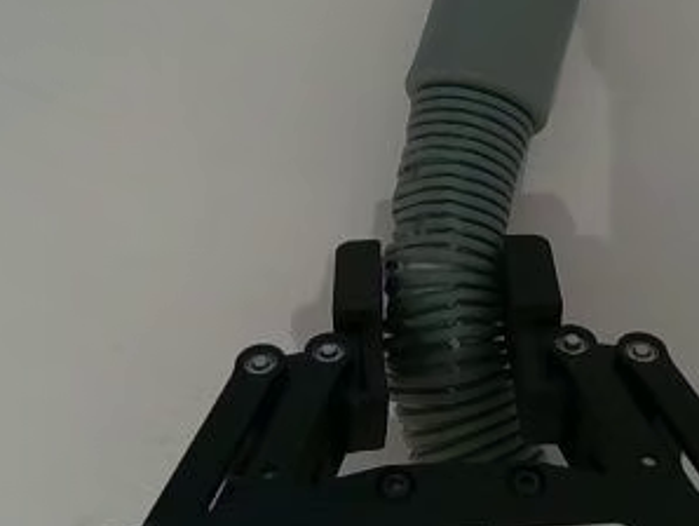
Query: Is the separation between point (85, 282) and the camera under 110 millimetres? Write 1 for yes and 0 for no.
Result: 0
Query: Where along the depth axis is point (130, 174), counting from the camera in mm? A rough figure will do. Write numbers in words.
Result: One hundred eighty-nine millimetres.
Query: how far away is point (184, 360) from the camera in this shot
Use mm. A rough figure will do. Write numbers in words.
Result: One hundred eighty-one millimetres.
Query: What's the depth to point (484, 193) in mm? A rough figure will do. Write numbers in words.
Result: One hundred sixty-eight millimetres.
